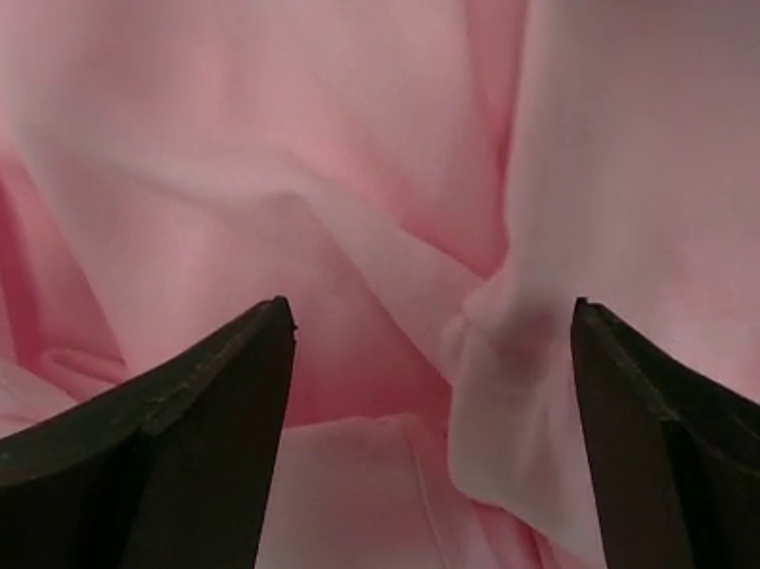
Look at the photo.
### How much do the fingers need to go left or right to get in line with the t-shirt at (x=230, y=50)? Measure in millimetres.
51 to the left

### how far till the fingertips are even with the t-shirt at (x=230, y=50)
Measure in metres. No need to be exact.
0.07

